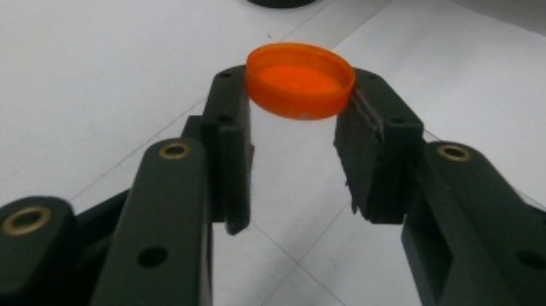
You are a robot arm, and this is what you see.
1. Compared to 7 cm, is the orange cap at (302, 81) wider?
No.
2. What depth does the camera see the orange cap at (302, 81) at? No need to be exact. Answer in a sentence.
From the viewpoint of this photo, the orange cap at (302, 81) is 11 cm away.
